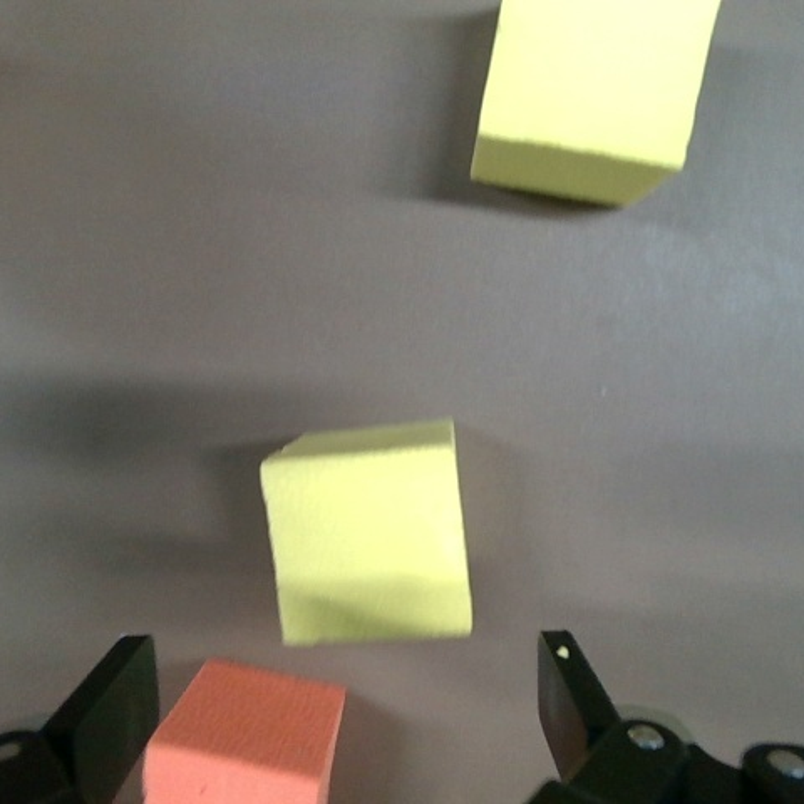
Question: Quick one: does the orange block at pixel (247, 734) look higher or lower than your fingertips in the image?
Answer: Lower.

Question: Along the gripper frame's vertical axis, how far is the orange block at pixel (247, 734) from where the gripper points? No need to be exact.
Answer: Down 62 millimeters.

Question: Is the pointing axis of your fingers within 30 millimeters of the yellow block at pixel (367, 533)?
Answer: Yes.

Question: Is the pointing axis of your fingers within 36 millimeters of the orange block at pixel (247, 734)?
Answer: No.

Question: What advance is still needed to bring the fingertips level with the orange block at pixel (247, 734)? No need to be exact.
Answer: 55 millimeters.

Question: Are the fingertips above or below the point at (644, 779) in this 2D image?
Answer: Above.

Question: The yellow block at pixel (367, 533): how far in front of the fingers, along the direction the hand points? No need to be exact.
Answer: 33 millimeters.

